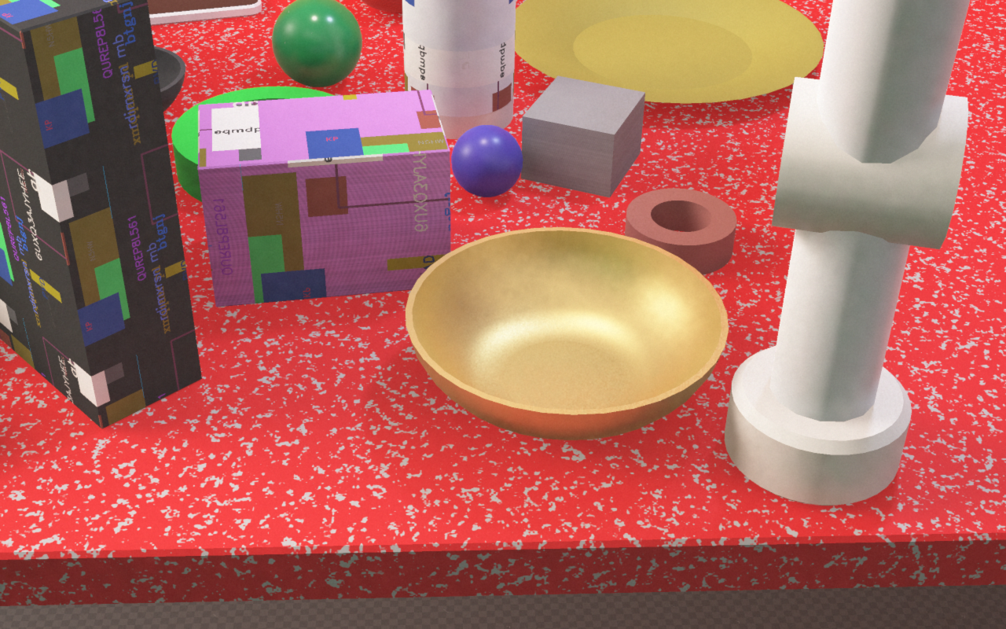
viewer distance to the bowl seen at <566, 331> (m) ... 0.640
distance camera to the surface at <775, 313> (m) ... 0.662
lens-to-box seen at <323, 195> distance (m) ... 0.633
viewer distance to the ball seen at <486, 160> (m) ... 0.723
